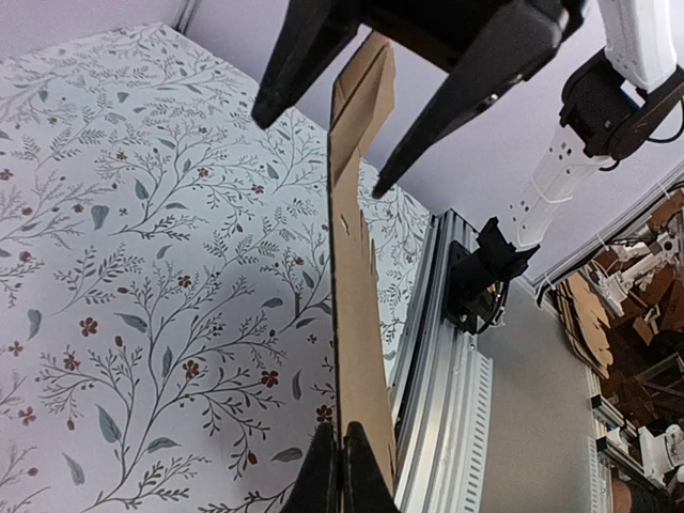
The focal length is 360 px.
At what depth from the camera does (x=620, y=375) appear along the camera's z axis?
225.2 cm

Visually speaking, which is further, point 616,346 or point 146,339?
point 616,346

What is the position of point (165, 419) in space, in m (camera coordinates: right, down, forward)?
(-0.137, 0.134, 0.245)

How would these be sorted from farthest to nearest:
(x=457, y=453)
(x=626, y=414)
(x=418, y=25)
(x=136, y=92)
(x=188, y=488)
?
(x=626, y=414), (x=136, y=92), (x=457, y=453), (x=188, y=488), (x=418, y=25)

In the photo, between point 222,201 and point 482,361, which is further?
point 482,361

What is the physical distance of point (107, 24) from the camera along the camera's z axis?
1.597 feet

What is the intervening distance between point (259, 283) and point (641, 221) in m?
0.760

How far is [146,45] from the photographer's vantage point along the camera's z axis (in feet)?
1.751

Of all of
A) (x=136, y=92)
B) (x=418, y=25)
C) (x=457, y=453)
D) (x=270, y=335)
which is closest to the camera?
(x=418, y=25)

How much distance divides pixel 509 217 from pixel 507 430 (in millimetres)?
303

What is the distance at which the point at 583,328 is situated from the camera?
75.2 cm

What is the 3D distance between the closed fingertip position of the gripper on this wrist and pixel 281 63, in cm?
11.3

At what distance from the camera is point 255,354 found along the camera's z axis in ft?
1.072

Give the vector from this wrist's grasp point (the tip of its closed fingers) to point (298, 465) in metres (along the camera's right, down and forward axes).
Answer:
(-0.035, 0.135, 0.187)

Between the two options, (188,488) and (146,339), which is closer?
(188,488)

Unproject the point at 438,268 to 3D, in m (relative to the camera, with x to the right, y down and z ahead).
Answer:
(0.164, 0.030, 0.584)

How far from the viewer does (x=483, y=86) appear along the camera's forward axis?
0.093m

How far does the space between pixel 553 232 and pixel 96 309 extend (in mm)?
807

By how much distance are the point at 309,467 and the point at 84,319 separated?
0.907ft

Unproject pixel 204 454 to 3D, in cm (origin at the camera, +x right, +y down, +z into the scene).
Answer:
(-10.6, 16.2, 24.4)

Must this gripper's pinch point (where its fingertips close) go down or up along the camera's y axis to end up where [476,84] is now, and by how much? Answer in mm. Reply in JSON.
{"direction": "up", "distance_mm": 101}

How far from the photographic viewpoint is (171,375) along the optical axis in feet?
0.886

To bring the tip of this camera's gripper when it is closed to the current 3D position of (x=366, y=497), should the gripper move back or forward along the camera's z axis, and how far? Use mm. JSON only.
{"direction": "back", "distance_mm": 34}

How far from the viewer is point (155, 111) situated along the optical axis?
44.7 centimetres

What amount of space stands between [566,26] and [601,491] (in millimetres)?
793

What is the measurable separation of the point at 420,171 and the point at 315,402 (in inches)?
21.38

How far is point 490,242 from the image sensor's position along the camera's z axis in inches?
19.94
